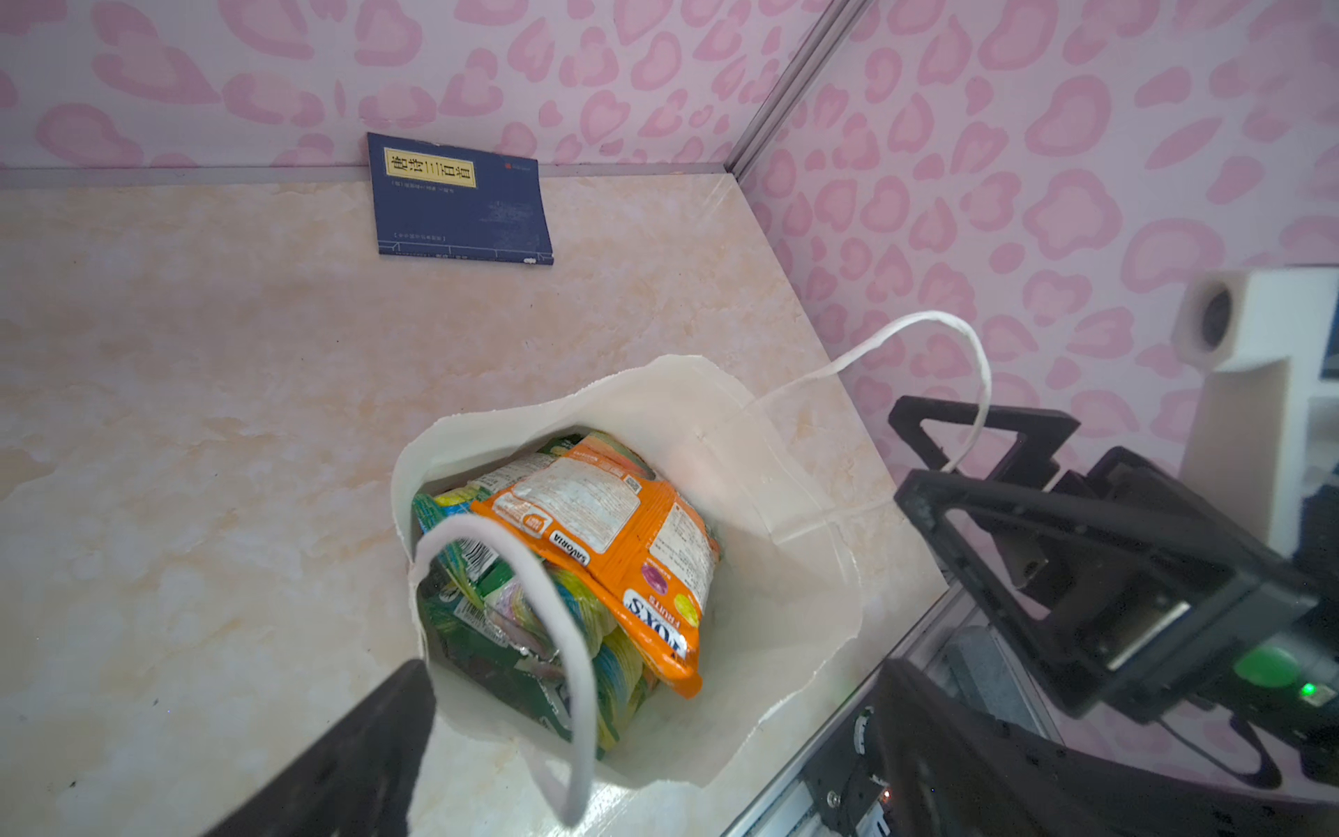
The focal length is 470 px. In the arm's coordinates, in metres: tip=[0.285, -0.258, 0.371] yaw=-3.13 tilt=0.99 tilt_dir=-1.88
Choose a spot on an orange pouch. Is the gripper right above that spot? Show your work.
Orange pouch: at (602, 518)
Where the gripper would land: (455, 668)
Error right in the image ≈ 0.041 m
Error up in the image ≈ 0.070 m
Image right, in the arm's axes = (cos(yaw), sin(yaw)) = (cos(-3.13), sin(-3.13)) = (-1.000, -0.012)
Image up, in the arm's axes = (-sin(yaw), cos(yaw)) = (0.012, -1.000)
Move = error right × image right + error up × image up = 0.041 × (-1.000, -0.012) + 0.070 × (0.012, -1.000) = (-0.040, -0.070) m
Target = tip + move = (0.285, -0.258) + (-0.040, -0.070) = (0.245, -0.328) m
Distance to move = √((-0.040)² + (-0.070)²) = 0.081 m
Lined up (within 0.02 m)? 0.081 ≥ 0.02, so no
